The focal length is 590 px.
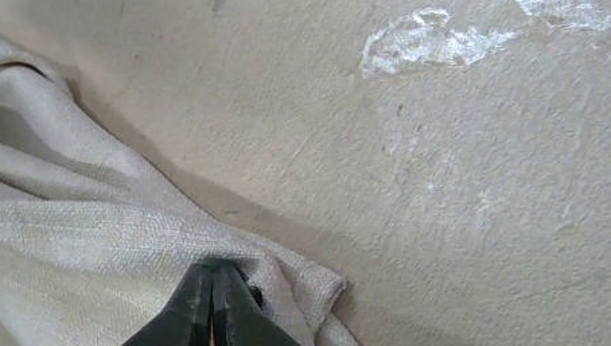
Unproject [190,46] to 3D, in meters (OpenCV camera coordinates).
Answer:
(-0.035, -0.038, 0.177)

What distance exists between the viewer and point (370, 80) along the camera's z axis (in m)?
0.14

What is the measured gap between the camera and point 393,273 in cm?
13.4

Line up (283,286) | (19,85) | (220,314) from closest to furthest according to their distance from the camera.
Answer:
(220,314) < (283,286) < (19,85)

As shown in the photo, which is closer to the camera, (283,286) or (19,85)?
(283,286)

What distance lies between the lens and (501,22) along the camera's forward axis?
0.13 m

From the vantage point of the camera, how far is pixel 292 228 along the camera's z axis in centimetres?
15.0

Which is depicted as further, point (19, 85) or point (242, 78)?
point (19, 85)

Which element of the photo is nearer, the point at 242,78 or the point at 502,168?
the point at 502,168

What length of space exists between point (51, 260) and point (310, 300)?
0.08 meters

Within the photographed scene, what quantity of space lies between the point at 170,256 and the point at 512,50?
0.09 metres

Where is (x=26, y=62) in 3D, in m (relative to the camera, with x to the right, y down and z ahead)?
(-0.101, -0.041, 0.203)

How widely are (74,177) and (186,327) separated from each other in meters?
0.10

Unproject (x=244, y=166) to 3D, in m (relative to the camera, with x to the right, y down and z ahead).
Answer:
(-0.017, -0.002, 0.161)

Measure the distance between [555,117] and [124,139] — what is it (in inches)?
5.05

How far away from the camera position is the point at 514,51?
0.13 m

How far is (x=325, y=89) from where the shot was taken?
0.15 m

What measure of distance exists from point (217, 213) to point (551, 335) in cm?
8.9

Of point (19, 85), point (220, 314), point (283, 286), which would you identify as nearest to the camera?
point (220, 314)

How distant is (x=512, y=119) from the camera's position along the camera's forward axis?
0.12 meters

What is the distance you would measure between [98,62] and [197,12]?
0.05 m

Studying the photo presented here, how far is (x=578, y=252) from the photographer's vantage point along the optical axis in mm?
115

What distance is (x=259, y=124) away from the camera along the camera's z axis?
160 mm
